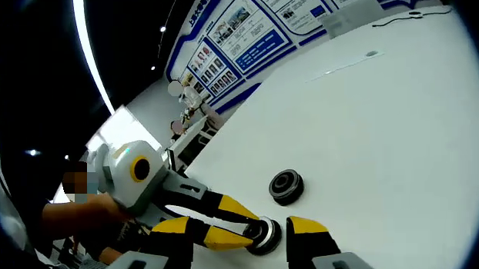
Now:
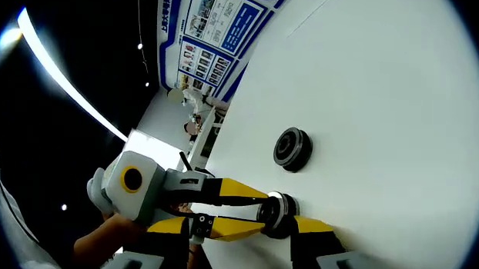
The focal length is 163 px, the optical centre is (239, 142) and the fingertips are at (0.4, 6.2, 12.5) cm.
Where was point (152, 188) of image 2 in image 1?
[153, 183]
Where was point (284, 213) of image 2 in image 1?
[271, 236]
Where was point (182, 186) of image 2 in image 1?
[182, 190]
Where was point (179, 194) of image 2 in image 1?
[177, 196]
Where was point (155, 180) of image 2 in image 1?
[157, 177]
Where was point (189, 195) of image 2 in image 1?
[186, 200]
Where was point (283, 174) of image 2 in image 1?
[273, 204]
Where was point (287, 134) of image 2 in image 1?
[286, 173]
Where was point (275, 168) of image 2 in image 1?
[267, 198]
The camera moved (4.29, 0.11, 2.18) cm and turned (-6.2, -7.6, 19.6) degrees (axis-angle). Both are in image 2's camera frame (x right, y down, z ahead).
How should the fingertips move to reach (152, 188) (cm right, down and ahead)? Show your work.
In image 1: (153, 183)
Lens distortion: too large to triangulate
Depth by eye ≈ 14.6 cm
Right of the camera ≈ -8.9 cm
Down from the camera ≈ 4.7 cm
From the fingertips = (right, down, depth) − fingertips = (-8.9, 4.7, 14.6) − (0.4, 6.2, 12.5) = (-9.3, -1.5, 2.1) cm
Would the fingertips close on that exact spot? no
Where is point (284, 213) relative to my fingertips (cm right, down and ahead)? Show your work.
In image 1: (271, 236)
Lens distortion: too large to triangulate
Depth by eye ≈ 12.0 cm
Right of the camera ≈ 3.7 cm
Down from the camera ≈ 5.7 cm
From the fingertips = (right, down, depth) − fingertips = (3.7, 5.7, 12.0) − (0.4, 6.2, 12.5) = (3.3, -0.5, -0.5) cm
Would the fingertips close on that exact spot? maybe
